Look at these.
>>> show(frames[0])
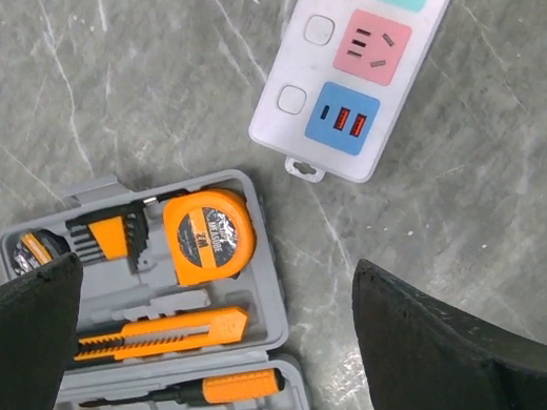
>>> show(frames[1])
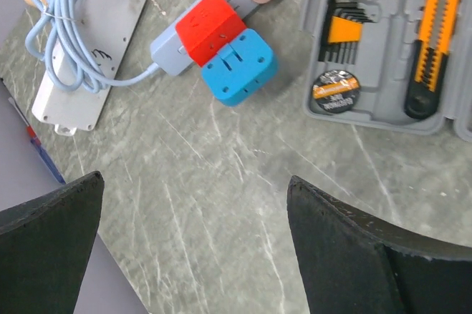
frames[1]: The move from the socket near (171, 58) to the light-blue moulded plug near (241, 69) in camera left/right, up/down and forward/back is 0.073 m right, 0.034 m down and 0.087 m back.
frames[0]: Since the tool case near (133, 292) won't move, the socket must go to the left in the image to meet it.
